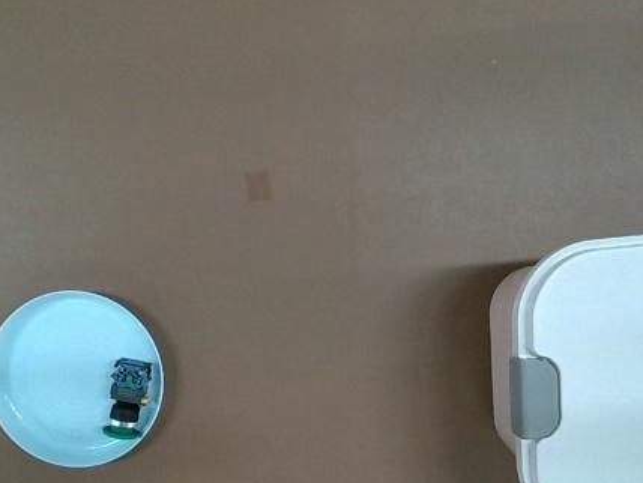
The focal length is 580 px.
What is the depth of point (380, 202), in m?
0.594
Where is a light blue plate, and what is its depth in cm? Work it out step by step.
Location: (54, 352)
Endpoints: (74, 291), (74, 467)
Apparent size = 467 - 291 = 176 px
Physical size ≈ 18.4 cm
Depth = focal length × physical size / apparent size = 580 × 18.4 / 176 = 60.6 cm
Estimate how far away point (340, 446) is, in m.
0.618
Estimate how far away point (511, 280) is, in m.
0.530
